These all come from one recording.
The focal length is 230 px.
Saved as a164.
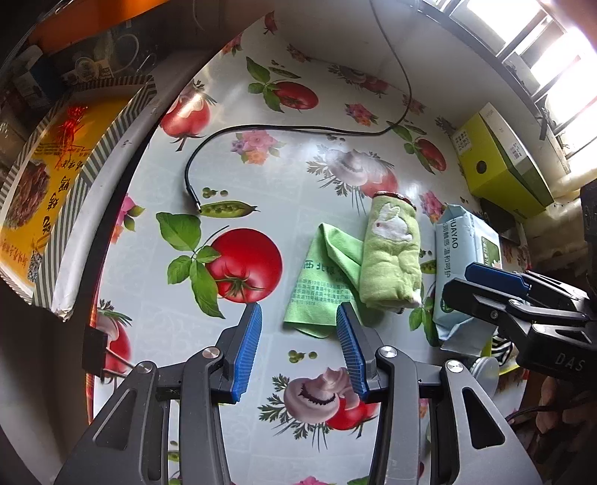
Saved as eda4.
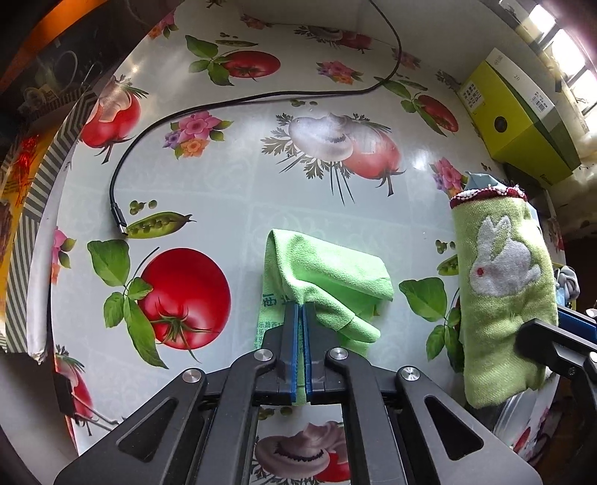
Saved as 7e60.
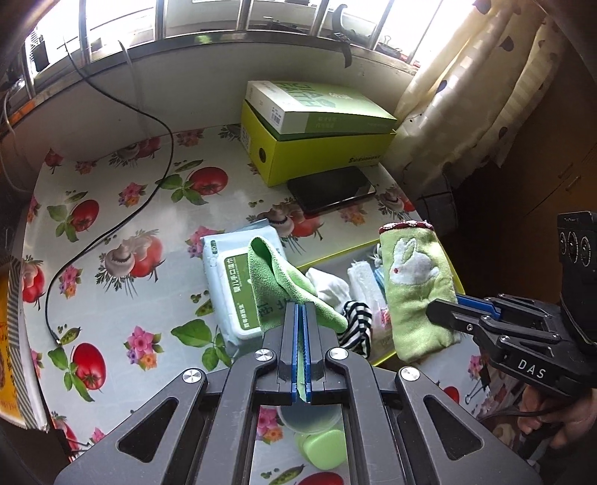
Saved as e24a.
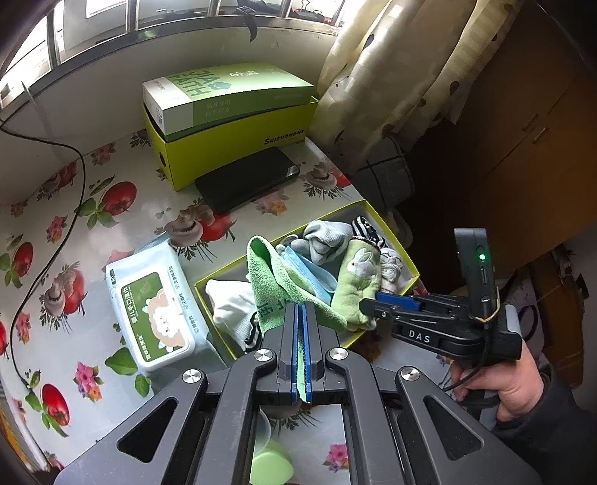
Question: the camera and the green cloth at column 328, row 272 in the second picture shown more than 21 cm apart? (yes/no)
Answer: no

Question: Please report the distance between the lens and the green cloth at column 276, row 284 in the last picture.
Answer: Maybe 12.4 cm.

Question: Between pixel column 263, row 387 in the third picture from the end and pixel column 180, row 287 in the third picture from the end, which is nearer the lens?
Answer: It looks like pixel column 263, row 387 in the third picture from the end is nearer.

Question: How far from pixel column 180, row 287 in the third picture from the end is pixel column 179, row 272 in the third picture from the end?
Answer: roughly 1.0 cm

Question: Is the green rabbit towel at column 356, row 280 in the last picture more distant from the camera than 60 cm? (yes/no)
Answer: no

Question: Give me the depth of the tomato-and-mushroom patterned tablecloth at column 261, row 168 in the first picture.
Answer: That's 23.0 cm.

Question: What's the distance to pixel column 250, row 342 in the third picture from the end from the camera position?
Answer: Around 13.5 cm.

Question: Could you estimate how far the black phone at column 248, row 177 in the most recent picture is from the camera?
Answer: Roughly 34.4 cm.

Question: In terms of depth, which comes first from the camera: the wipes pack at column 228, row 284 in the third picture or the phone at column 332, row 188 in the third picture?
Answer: The wipes pack is the nearer one.

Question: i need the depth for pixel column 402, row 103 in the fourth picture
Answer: 38.2 cm or so.

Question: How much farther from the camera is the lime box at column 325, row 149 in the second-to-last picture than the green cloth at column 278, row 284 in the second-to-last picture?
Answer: The lime box at column 325, row 149 in the second-to-last picture sits 23.0 cm further back.

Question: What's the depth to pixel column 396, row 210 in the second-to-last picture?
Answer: I'd say 42.4 cm.

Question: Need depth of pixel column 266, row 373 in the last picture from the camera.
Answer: It's about 7.5 cm away.

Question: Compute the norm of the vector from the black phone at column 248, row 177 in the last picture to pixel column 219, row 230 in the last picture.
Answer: About 10.0 cm apart.

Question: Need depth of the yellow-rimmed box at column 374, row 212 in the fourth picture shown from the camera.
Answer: Around 35.0 cm.

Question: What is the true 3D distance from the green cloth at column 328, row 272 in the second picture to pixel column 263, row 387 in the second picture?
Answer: I get 7.5 cm.

